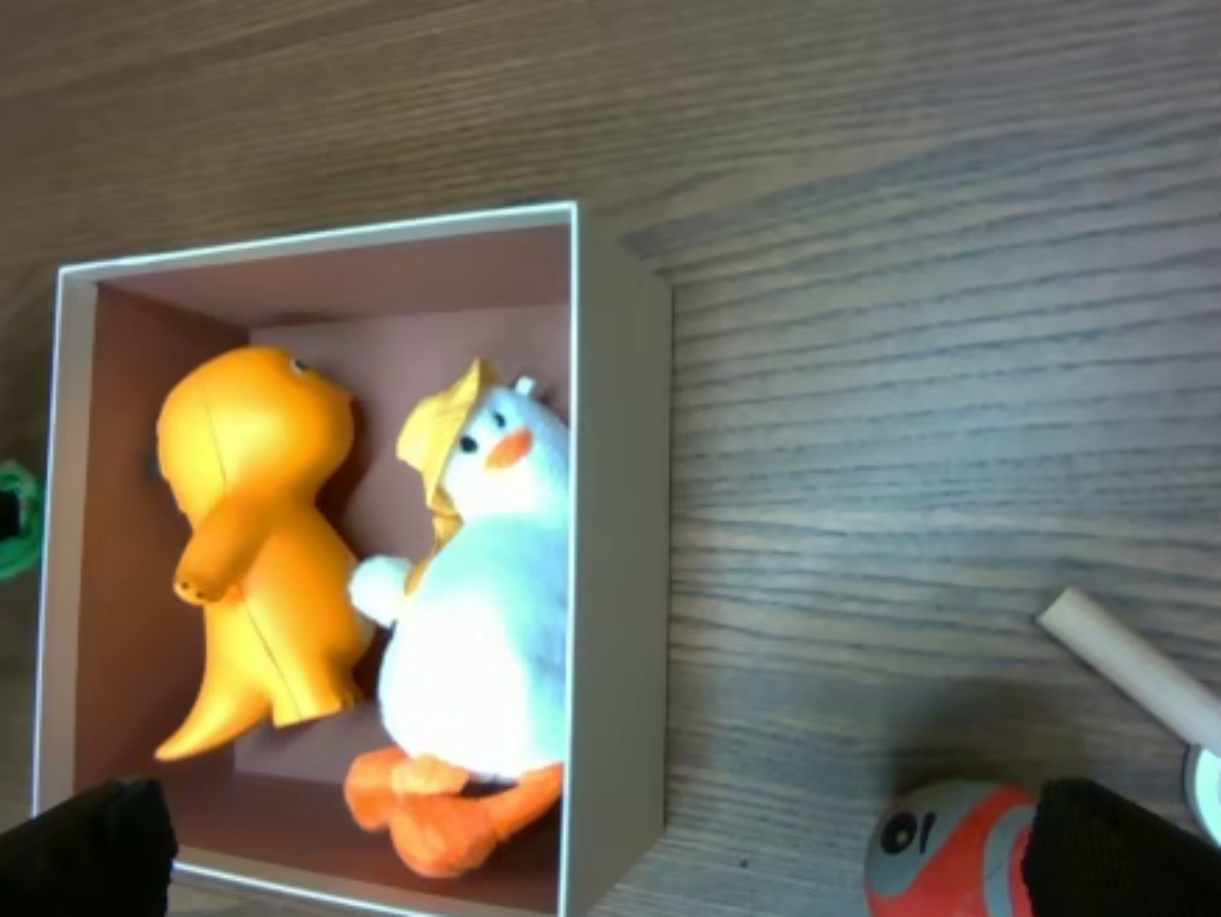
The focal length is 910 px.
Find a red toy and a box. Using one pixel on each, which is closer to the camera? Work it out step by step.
Red toy: pixel (949, 840), depth ≈ 23.1 cm
Box: pixel (391, 302), depth ≈ 33.8 cm
Comparison: 23.1 < 33.8
Closer: red toy
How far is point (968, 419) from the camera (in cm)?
28.3
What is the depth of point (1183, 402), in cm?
26.1
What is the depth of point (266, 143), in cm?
39.2
